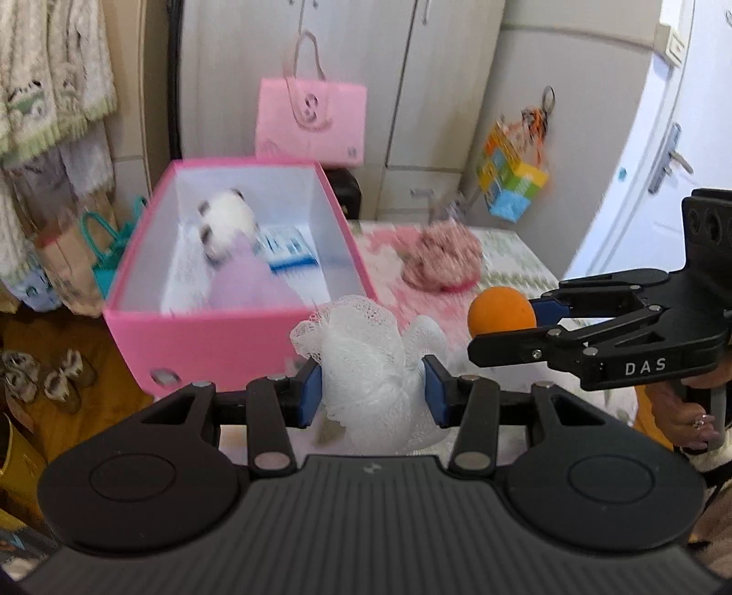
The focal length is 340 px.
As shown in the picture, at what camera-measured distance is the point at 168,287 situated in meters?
0.356

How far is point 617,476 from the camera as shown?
0.150 feet

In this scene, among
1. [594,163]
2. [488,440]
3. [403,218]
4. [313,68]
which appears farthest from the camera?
[403,218]

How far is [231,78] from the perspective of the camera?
2.681 feet

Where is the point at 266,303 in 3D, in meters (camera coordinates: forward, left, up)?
(0.326, 0.102, -0.021)

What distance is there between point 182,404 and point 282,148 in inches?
36.27

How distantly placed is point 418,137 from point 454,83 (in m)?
0.247

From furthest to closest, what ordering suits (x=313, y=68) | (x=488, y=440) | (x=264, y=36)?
(x=313, y=68) → (x=264, y=36) → (x=488, y=440)

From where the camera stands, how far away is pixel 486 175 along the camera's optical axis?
3.346ft

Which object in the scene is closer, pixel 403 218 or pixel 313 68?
pixel 313 68

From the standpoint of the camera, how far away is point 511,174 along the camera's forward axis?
34.30 inches

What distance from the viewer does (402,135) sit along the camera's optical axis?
44.38 inches

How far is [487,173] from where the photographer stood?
3.351ft

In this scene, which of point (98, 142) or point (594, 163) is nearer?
point (594, 163)

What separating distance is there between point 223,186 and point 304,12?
73.1 cm

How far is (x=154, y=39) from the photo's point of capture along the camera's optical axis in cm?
75.7

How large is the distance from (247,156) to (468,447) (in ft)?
3.642

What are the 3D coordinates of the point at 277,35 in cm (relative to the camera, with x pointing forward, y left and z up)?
(77.6, 26.8, 71.8)

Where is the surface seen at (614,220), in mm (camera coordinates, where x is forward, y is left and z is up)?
(736, -655, 165)

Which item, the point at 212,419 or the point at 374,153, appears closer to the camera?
the point at 212,419

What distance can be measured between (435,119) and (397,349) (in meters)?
1.179

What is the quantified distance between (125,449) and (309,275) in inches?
14.60

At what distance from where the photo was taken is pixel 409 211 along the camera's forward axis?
1362mm
